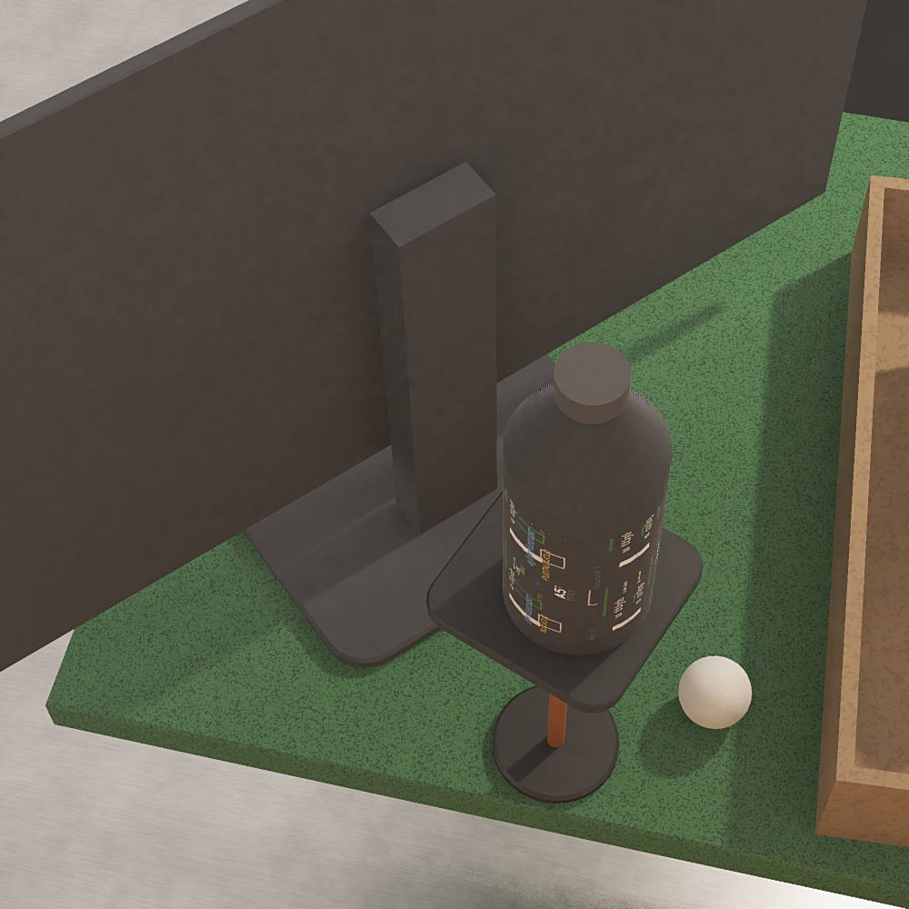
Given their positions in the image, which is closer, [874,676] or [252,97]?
[252,97]

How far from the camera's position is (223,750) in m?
1.07

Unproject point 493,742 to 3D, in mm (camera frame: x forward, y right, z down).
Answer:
(1046, 21, 158)

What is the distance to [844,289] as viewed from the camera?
1214 mm

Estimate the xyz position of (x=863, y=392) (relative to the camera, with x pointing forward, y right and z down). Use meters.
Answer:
(1.082, 0.232, -0.035)

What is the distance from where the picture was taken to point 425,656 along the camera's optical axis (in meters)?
1.08

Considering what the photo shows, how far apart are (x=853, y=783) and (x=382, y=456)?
1.140ft

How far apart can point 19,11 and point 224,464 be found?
1664mm

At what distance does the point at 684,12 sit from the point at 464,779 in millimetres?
424

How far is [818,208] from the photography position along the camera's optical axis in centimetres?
124.9

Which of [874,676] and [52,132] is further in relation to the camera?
[874,676]

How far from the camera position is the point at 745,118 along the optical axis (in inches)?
40.99

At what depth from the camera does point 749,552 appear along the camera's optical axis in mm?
1114

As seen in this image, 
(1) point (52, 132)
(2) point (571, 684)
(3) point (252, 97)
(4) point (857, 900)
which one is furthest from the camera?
(4) point (857, 900)

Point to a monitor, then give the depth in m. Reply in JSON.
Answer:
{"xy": [346, 274], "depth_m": 0.923}

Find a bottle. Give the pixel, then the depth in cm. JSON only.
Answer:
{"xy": [584, 504], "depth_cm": 76.2}

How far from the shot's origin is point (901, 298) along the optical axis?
3.954 ft

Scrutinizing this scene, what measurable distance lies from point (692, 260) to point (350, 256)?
284mm

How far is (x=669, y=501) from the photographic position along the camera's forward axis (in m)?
1.13
